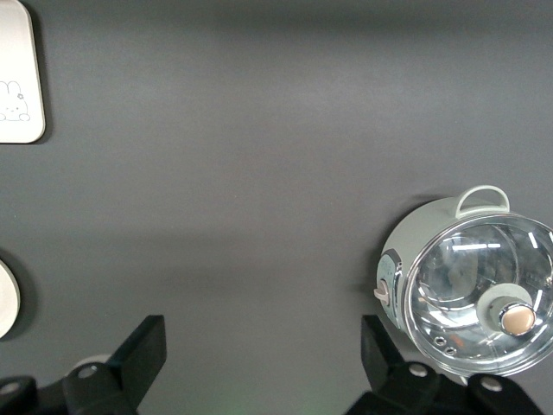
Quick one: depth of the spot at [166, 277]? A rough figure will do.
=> 0.60 metres
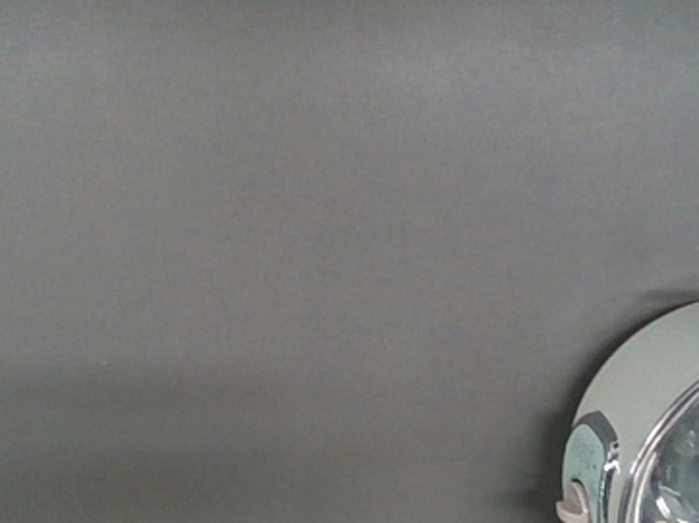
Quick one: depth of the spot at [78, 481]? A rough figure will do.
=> 0.58 metres
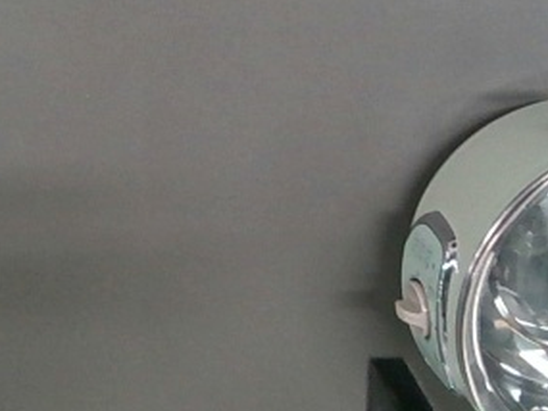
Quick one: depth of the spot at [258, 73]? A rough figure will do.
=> 0.56 metres
